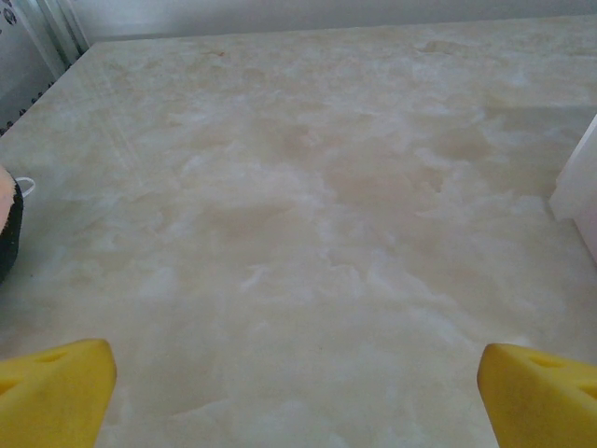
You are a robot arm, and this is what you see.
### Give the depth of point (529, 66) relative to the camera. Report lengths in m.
0.296 metres

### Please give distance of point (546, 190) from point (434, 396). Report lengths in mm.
140 millimetres

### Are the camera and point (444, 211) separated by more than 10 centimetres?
yes

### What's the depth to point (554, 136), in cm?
23.6 centimetres

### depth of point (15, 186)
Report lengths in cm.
17.1 centimetres

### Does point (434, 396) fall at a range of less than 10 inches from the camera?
yes

